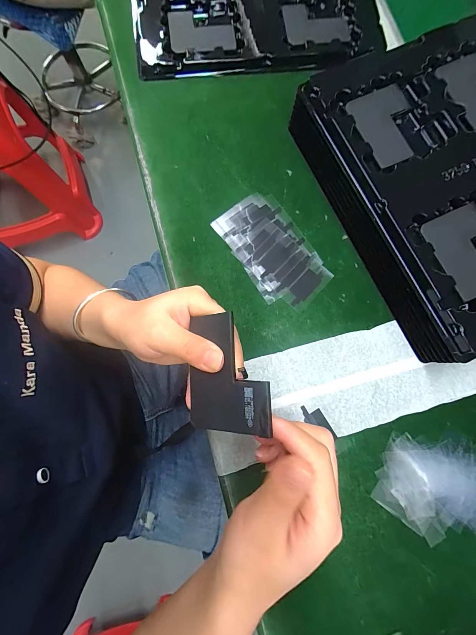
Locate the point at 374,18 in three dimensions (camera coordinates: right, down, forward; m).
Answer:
(0.164, -0.358, 0.330)

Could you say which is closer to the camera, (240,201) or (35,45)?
(240,201)

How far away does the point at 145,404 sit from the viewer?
436mm

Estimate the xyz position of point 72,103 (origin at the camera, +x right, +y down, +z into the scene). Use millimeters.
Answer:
(-703, -910, 1171)

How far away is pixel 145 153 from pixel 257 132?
0.417 ft

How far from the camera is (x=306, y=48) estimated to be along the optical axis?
324mm

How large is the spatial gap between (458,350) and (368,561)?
0.653 ft

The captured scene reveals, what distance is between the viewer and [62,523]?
8.75 inches

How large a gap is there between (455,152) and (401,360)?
7.76 inches

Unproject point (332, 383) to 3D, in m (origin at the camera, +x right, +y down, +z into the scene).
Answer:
(0.092, 0.064, 0.268)

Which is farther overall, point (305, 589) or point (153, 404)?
point (153, 404)

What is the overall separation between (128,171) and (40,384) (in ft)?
4.50

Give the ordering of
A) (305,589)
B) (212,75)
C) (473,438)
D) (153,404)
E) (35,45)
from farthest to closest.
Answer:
(35,45) > (153,404) > (212,75) > (473,438) > (305,589)

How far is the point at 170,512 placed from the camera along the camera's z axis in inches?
17.28

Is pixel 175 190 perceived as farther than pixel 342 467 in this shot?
Yes

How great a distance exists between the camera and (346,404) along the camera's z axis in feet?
0.87

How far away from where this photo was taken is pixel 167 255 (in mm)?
284

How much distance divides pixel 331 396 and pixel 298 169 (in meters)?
0.25

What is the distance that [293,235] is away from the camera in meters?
0.29

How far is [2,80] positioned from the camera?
2.546 feet

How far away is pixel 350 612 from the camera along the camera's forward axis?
233mm

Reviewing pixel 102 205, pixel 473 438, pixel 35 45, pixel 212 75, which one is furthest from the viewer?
pixel 102 205

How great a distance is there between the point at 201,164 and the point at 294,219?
120mm
